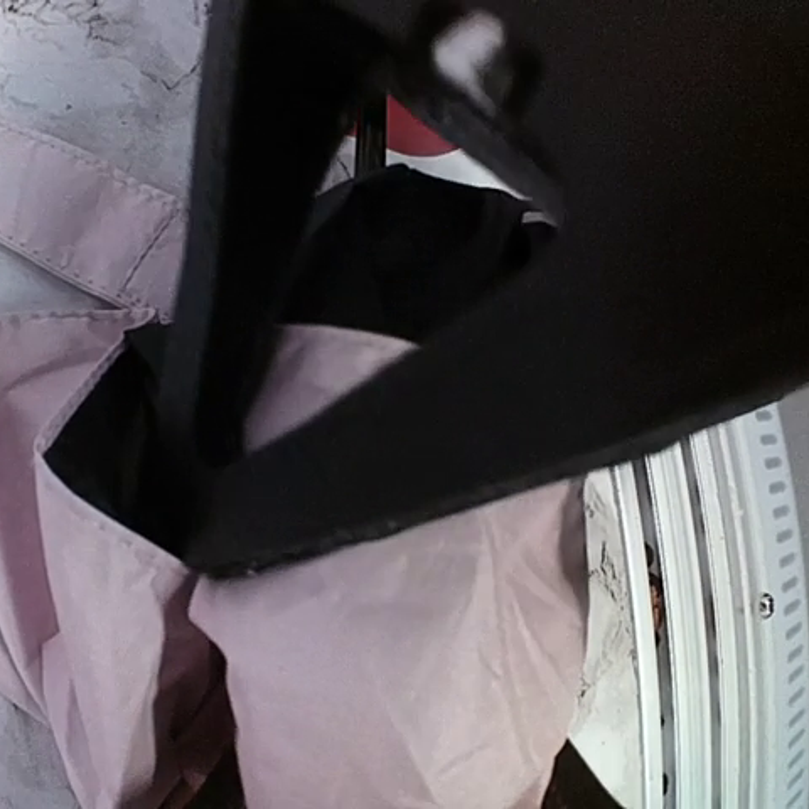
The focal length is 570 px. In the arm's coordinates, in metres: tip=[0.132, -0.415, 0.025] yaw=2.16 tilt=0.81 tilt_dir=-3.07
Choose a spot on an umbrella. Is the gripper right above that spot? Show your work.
Umbrella: pixel (385, 675)
Going straight down, the gripper lands at: (400, 711)
Error right in the picture ≈ -0.021 m
Error up in the picture ≈ 0.017 m
Picture right, in the arm's axes = (cos(yaw), sin(yaw)) = (cos(2.16), sin(2.16)) = (-0.556, 0.831)
Picture up, in the arm's axes = (-sin(yaw), cos(yaw)) = (-0.831, -0.556)
Move = error right × picture right + error up × picture up = -0.021 × (-0.556, 0.831) + 0.017 × (-0.831, -0.556) = (-0.002, -0.027) m
New position = tip + move = (0.132, -0.415) + (-0.002, -0.027) = (0.130, -0.442) m
Length of the move = √((-0.002)² + (-0.027)²) = 0.027 m
Lined up (within 0.02 m)? 0.027 ≥ 0.02, so no
